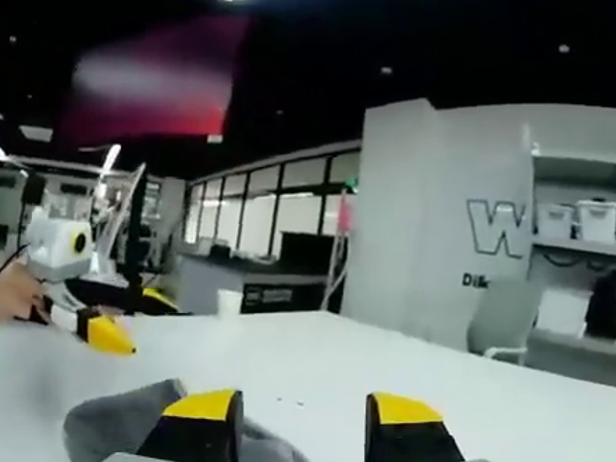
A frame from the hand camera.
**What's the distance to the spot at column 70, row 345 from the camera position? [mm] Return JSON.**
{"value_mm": 382}

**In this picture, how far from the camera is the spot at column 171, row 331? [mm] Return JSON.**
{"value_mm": 605}

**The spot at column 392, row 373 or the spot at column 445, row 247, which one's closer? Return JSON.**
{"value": "spot at column 392, row 373"}

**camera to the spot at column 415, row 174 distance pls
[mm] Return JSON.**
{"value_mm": 2572}

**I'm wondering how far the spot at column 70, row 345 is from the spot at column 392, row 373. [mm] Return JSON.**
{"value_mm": 652}

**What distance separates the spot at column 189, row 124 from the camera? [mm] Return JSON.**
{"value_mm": 554}

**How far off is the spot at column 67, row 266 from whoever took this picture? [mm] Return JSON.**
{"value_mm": 234}

